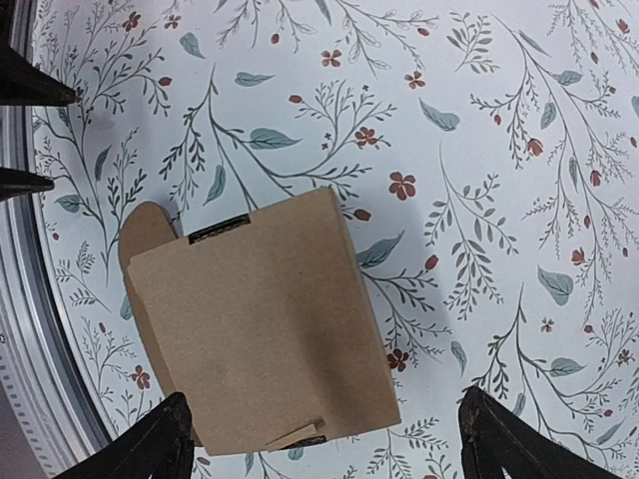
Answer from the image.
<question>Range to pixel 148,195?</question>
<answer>8.4 inches</answer>
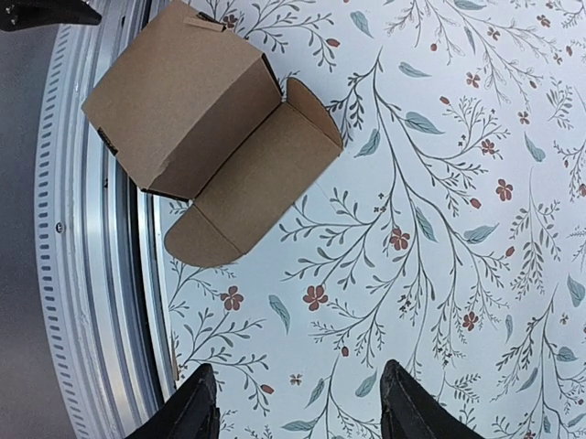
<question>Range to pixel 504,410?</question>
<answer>7.8 inches</answer>
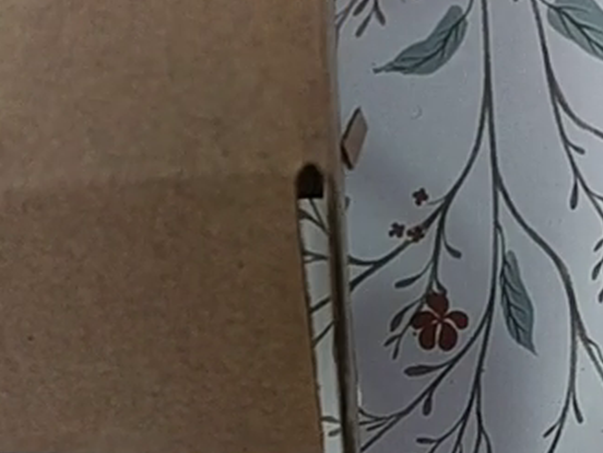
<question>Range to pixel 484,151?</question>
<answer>6.1 inches</answer>
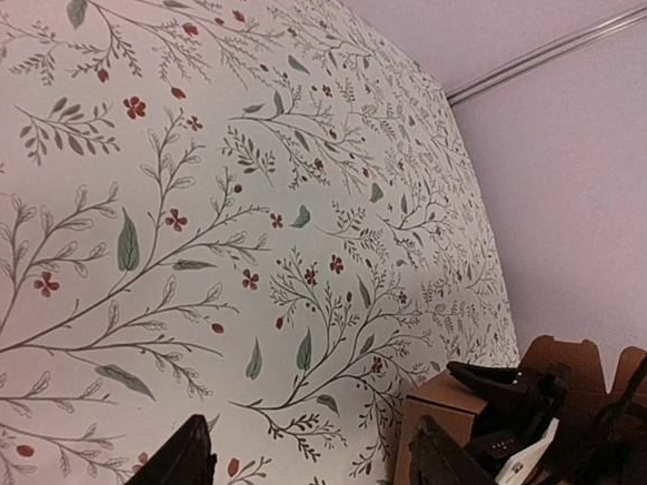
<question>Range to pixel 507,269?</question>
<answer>30.0 inches</answer>
